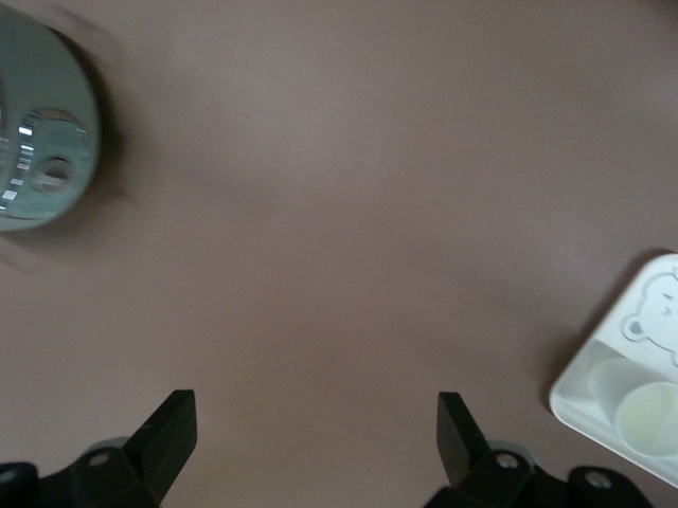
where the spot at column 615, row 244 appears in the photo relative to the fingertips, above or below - Above.
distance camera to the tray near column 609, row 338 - 44.6 centimeters.
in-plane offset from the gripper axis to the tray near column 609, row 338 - Right: 30.3 centimeters, down: 5.0 centimeters.
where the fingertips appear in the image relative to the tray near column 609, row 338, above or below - Below.
